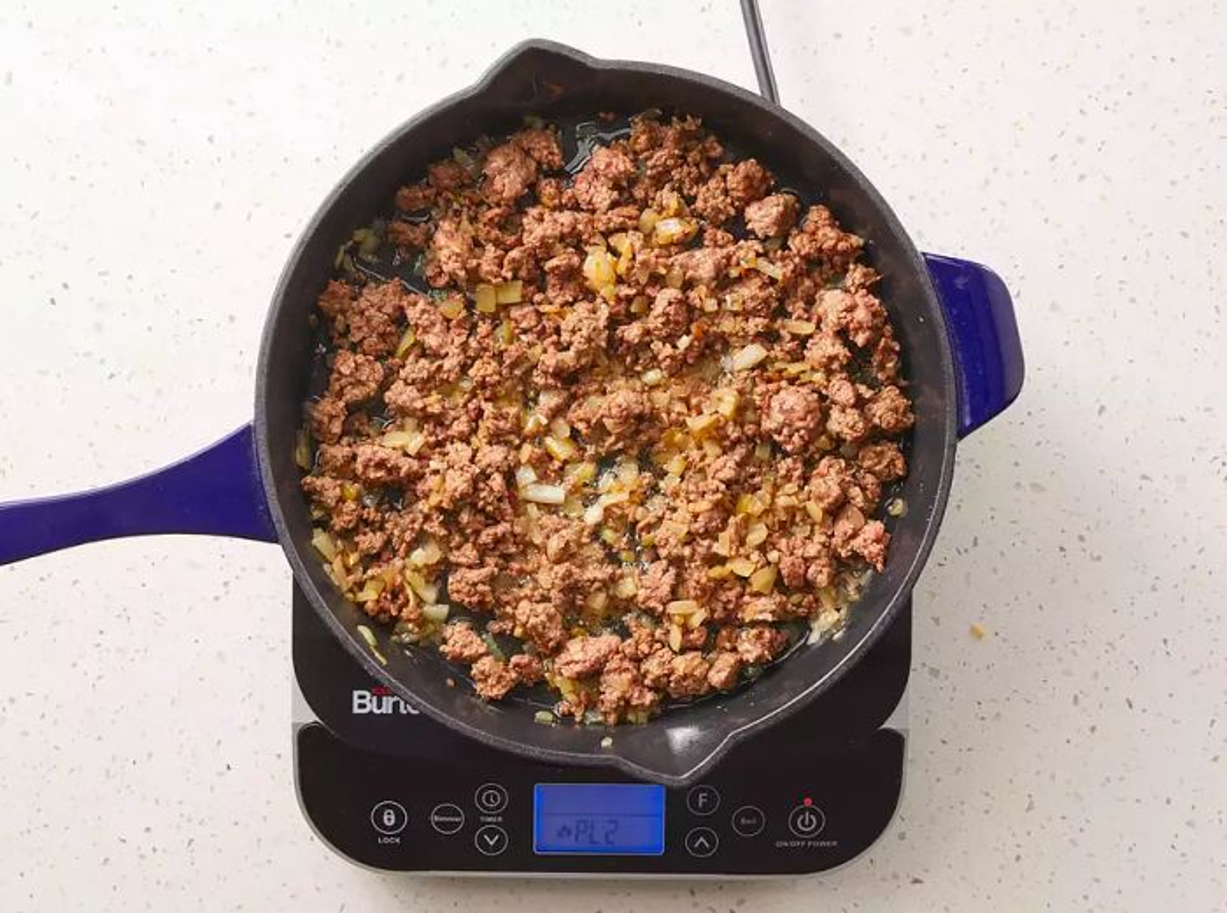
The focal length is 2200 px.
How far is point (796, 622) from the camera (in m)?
1.03
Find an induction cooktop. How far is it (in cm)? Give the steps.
Position in the image: (593, 810)
Edges: (298, 778), (898, 789)
Apparent size = sqrt((898 - 298)^2 + (789 - 778)^2) = 600 px
Real size ≈ 29.2 cm
Depth = focal length * real size / apparent size = 2200 * 29.2 / 600 = 107.1 cm
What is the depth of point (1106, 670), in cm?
111.6
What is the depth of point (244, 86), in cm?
110.1
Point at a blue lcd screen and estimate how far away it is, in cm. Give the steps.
Position in the image: (598, 819)
Edges: (533, 817), (663, 820)
Apparent size = sqrt((663 - 533)^2 + (820 - 817)^2) = 130 px
Real size ≈ 6.3 cm
Depth = focal length * real size / apparent size = 2200 * 6.3 / 130 = 106.6 cm
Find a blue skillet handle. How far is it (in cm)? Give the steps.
Position in the image: (978, 339)
Edges: (963, 260), (994, 416)
Apparent size = sqrt((994 - 963)^2 + (416 - 260)^2) = 159 px
Real size ≈ 7.1 cm
Depth = focal length * real size / apparent size = 2200 * 7.1 / 159 = 98.2 cm
